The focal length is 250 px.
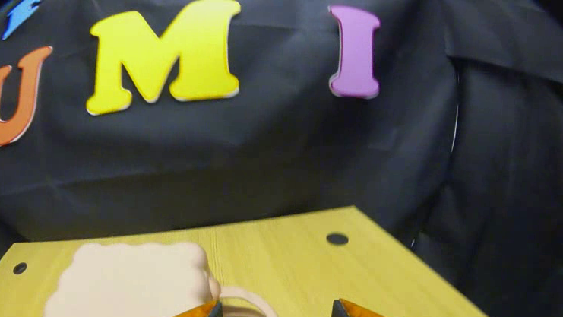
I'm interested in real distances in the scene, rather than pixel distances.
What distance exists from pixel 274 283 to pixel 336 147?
0.371 m

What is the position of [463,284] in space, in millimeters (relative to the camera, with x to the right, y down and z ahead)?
(618, 434, 524)

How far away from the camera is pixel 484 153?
0.551 m

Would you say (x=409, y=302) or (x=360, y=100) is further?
(x=360, y=100)

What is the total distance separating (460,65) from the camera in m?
0.609

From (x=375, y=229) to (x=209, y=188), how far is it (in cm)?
41.2

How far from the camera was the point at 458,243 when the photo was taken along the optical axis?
58.7cm

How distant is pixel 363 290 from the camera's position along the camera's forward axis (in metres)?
0.345

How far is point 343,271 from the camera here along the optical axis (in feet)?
1.313

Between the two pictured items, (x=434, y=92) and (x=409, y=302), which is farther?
(x=434, y=92)

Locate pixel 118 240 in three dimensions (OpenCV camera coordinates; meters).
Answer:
(-0.403, 0.204, 0.456)

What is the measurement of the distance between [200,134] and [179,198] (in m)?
0.162

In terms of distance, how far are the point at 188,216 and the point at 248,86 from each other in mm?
345

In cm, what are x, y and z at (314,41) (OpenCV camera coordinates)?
(7.2, -30.3, 48.0)

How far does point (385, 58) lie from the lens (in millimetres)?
536

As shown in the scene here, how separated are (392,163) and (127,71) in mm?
696

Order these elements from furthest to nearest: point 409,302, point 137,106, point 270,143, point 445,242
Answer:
point 445,242, point 270,143, point 137,106, point 409,302

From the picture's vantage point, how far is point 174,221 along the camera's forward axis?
0.495 meters

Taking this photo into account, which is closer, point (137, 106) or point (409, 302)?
point (409, 302)

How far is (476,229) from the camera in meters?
0.537

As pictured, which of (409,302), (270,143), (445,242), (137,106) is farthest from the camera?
(445,242)

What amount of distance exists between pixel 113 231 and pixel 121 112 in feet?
1.038

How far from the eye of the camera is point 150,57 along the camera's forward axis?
391mm
